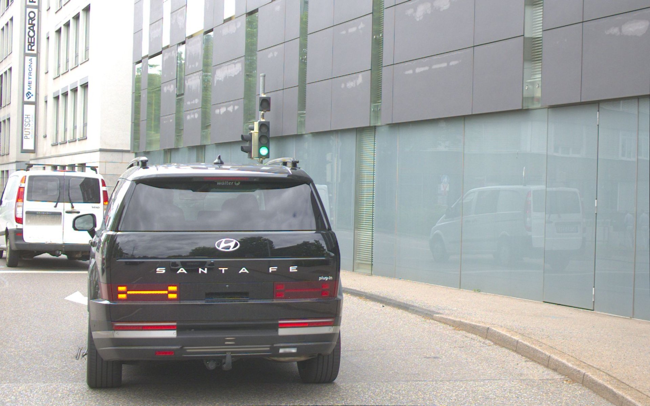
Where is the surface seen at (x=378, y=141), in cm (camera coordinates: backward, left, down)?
(-2239, -107, -111)

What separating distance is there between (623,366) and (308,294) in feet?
10.5

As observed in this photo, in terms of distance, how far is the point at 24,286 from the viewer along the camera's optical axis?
1812 centimetres

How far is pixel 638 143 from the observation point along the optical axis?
48.3ft

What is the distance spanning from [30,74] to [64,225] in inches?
2178

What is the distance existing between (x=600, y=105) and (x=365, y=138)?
315 inches

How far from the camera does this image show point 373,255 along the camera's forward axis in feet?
74.3

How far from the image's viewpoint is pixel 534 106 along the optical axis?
16938mm

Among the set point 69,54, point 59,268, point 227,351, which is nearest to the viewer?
point 227,351

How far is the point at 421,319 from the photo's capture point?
555 inches

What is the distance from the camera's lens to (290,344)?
7654 mm

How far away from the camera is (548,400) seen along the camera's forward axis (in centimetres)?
851

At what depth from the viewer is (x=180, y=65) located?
120 feet

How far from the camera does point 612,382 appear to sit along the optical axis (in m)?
8.62

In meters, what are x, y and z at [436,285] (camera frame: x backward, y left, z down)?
(-19.43, -1.91, 1.45)

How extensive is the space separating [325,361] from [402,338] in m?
4.47

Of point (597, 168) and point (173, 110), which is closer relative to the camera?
point (597, 168)

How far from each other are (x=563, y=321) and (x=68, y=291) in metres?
7.38

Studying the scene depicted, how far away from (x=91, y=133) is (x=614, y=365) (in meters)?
45.2

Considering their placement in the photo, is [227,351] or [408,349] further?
[408,349]

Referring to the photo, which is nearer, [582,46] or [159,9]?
[582,46]

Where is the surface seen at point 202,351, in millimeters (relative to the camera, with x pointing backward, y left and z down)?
(-7587, 788, 994)

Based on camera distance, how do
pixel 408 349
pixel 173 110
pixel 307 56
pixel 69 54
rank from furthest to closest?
pixel 69 54 → pixel 173 110 → pixel 307 56 → pixel 408 349
